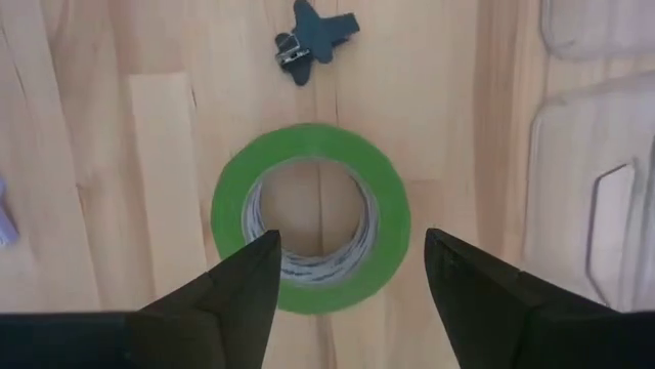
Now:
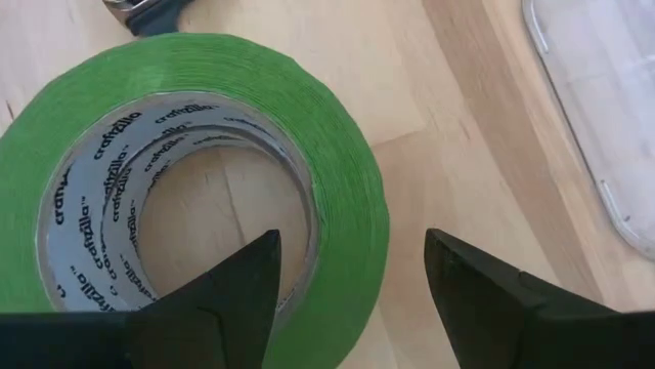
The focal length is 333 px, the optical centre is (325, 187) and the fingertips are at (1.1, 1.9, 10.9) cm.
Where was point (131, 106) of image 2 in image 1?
[298, 161]
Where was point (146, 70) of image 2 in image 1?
[311, 145]
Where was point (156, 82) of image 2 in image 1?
[314, 153]
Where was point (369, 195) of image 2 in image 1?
[403, 224]
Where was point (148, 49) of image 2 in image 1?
[313, 132]
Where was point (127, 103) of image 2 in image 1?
[298, 157]
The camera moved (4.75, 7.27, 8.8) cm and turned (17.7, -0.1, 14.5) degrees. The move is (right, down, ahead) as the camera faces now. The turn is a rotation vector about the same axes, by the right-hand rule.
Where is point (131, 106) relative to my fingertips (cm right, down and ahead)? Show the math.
In image 1: (298, 161)
Lens distortion: small
With the camera's turn undone = (298, 161) rotated by (-17.7, 0.1, -14.5) degrees = (305, 272)
Parallax in x = 305 − 131 = 174 px
Pixels from centre = 305 − 325 = -20 px
Depth = (focal length × move right − pixels from centre × move ahead) ÷ parallax = (333 × 4.75 − (-20) × 8.8) ÷ 174 = (1581.75 − (-176)) ÷ 174 = 1757.75 ÷ 174 = 10.1 cm
Right of the camera = (x − centre x) × depth ÷ focal length = (131 − 325) × 10.1 ÷ 333 = -5.9 cm
Down from the camera = (y − centre y) × depth ÷ focal length = (106 − 187) × 10.1 ÷ 333 = -2.5 cm
Offset = (right, down, depth) − fingertips = (-5.9, -2.5, 10.1) − (1.1, 1.9, 10.9) = (-7.0, -4.4, -0.8) cm
Between the fingers? no
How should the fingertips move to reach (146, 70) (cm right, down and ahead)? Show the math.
In image 1: (311, 145)
Lens distortion: small
With the camera's turn undone = (311, 145) rotated by (-17.7, 0.1, -14.5) degrees = (314, 253)
Parallax in y = 253 − 70 = 183 px
Pixels from centre = 253 − 187 = 66 px
Depth = (focal length × move down − pixels from centre × move ahead) ÷ parallax = (333 × 7.27 − 66 × 8.8) ÷ 183 = (2420.91 − 580.8) ÷ 183 = 1840.11 ÷ 183 = 10.1 cm
Right of the camera = (x − centre x) × depth ÷ focal length = (146 − 325) × 10.1 ÷ 333 = -5.4 cm
Down from the camera = (y − centre y) × depth ÷ focal length = (70 − 187) × 10.1 ÷ 333 = -3.5 cm
Offset = (right, down, depth) − fingertips = (-5.4, -3.5, 10.1) − (1.1, 1.9, 10.9) = (-6.5, -5.4, -0.8) cm
Between the fingers? no
